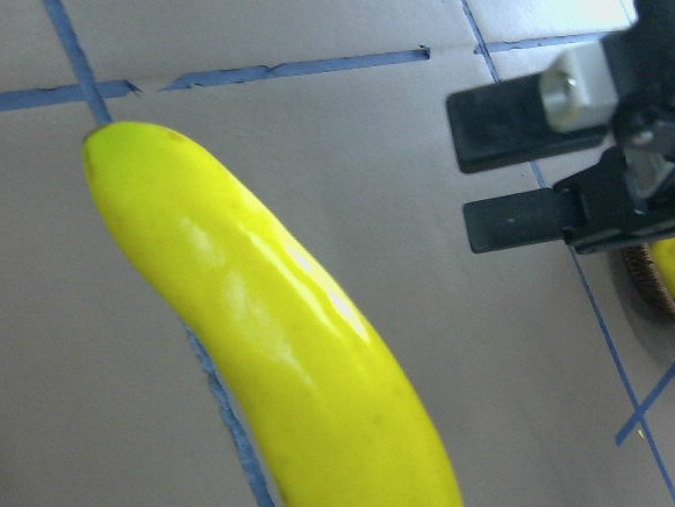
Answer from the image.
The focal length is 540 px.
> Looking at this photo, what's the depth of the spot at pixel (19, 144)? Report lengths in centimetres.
approx. 28 centimetres
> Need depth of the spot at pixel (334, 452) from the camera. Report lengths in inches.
approx. 5 inches
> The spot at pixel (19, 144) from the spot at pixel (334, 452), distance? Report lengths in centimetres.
approx. 25 centimetres
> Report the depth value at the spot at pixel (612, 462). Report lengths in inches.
approx. 19 inches
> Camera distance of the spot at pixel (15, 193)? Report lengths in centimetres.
approx. 27 centimetres
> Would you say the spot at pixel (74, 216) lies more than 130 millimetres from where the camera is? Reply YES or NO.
YES
